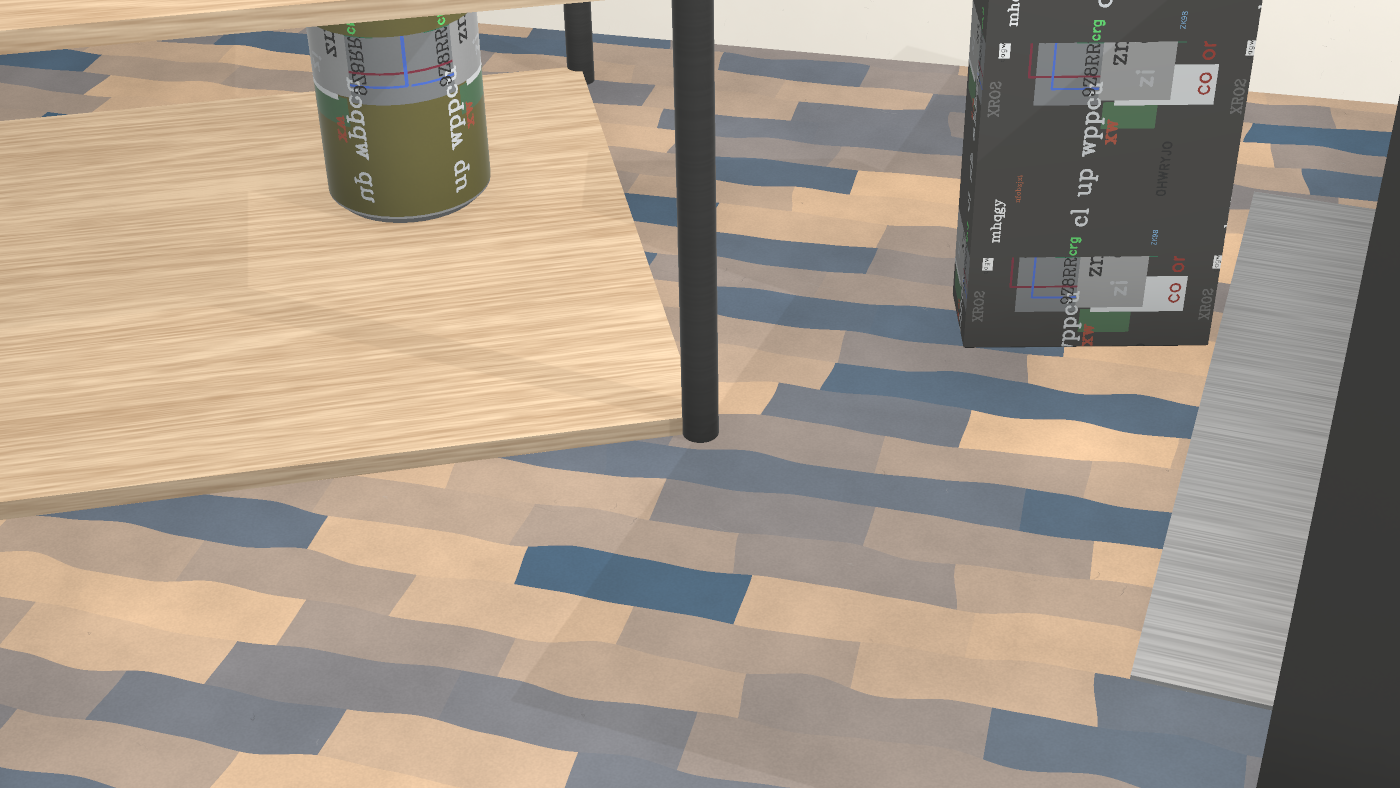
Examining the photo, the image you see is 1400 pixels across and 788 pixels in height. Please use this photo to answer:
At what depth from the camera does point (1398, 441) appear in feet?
1.448

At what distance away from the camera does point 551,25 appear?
120.9 cm

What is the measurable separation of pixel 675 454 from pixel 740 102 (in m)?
0.271

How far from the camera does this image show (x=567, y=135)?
0.828 meters

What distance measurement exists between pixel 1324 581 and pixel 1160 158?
223 millimetres

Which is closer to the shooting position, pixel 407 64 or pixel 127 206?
pixel 407 64

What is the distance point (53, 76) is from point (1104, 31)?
0.517 metres

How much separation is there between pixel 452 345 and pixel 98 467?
13.0cm

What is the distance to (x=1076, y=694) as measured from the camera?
547mm

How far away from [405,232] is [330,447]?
145mm

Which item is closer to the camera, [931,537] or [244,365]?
[931,537]

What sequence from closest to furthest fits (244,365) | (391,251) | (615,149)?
(244,365)
(391,251)
(615,149)

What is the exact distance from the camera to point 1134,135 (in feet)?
2.127

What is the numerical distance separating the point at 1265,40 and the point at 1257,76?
0.89 inches

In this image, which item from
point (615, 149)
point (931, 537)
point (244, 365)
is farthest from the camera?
point (615, 149)

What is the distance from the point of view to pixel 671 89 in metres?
0.881

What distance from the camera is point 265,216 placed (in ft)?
2.535

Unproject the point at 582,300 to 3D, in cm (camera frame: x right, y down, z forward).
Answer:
(-4.4, -3.5, 71.5)

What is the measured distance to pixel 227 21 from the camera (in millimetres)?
545

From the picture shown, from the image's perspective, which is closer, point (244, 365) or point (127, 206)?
point (244, 365)

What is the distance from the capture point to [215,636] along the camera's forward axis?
0.573m

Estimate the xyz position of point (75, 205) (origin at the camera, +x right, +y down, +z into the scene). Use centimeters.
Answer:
(-25.4, -7.7, 78.3)

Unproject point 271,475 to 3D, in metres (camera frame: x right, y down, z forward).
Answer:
(-0.141, 0.027, 0.632)
